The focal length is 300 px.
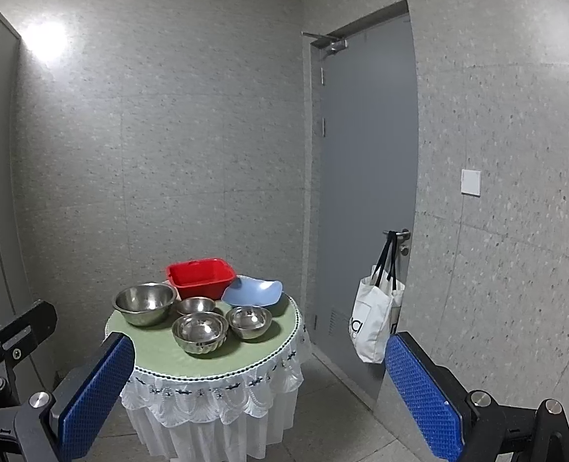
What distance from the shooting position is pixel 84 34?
1.136 meters

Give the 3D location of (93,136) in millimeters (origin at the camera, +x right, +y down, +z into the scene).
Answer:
(-1010, -531, 1327)

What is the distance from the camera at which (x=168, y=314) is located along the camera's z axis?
82.8 cm

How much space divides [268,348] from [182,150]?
124.7 centimetres

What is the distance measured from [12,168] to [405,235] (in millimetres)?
2084

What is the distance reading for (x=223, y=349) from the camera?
0.701 metres

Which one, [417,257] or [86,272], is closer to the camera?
[417,257]

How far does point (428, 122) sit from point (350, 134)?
586 mm

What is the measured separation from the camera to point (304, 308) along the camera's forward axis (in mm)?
2151

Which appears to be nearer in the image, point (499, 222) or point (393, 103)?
point (499, 222)

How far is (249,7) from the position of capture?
152.9cm

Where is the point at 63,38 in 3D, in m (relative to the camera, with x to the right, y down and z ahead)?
(-1.200, -1.124, 1.082)

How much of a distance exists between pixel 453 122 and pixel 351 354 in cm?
144.6

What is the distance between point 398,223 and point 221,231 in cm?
100.0

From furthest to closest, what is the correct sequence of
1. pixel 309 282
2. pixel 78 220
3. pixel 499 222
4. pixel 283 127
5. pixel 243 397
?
1. pixel 309 282
2. pixel 283 127
3. pixel 78 220
4. pixel 499 222
5. pixel 243 397

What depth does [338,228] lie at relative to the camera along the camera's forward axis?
1.803 metres

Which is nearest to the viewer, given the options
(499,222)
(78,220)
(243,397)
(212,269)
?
(243,397)

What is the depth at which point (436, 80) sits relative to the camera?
97.4 cm

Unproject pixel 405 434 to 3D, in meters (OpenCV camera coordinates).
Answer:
(0.657, 1.036, 1.212)

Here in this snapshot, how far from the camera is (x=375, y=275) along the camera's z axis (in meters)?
1.446

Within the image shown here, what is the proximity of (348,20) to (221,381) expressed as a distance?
172.7cm

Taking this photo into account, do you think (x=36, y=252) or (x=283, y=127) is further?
(x=283, y=127)

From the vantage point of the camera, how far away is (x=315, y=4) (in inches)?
60.46
